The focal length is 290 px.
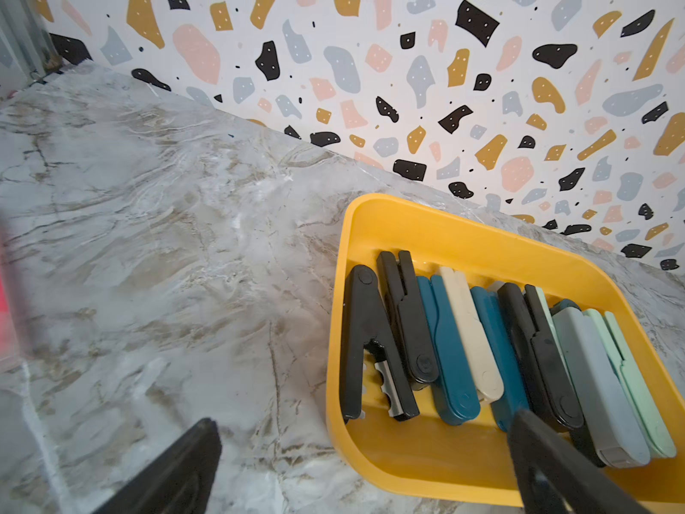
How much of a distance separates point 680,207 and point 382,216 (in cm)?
56.9

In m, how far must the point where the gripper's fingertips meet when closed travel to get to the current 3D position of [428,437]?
0.19

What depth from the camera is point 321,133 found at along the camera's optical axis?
0.45m

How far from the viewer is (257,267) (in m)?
0.30

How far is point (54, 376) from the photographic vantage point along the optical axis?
207 mm

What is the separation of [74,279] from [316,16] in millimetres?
351

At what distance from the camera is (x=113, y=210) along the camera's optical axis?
292 mm

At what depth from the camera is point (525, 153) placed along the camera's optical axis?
43.6cm

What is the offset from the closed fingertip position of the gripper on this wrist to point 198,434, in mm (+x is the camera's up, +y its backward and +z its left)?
(5, 7, 48)

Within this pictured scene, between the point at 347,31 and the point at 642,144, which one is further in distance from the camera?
the point at 642,144

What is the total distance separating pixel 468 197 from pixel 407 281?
0.925 feet

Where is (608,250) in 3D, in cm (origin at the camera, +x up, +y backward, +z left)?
(1.2, -55.1, -53.8)

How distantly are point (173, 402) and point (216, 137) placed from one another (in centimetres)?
30.5

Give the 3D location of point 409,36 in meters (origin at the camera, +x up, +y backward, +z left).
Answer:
(0.246, -0.348, -0.082)

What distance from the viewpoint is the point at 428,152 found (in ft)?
1.48

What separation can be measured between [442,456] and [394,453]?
4.3 centimetres

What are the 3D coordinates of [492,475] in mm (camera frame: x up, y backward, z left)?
(-177, -235, -130)

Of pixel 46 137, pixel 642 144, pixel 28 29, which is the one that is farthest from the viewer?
pixel 642 144

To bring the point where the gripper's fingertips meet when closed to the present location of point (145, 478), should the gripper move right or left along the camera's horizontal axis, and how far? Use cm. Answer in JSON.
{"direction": "left", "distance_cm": 5.3}

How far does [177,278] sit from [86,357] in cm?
8.1

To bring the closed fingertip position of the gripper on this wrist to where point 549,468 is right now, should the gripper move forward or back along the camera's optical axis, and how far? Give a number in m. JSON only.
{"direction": "back", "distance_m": 0.024}

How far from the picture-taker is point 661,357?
388mm

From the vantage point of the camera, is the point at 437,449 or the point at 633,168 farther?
the point at 633,168

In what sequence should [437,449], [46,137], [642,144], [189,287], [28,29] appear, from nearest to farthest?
[437,449], [189,287], [46,137], [28,29], [642,144]

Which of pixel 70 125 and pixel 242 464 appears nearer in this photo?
pixel 242 464

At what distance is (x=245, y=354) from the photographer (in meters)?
0.25

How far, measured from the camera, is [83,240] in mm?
267
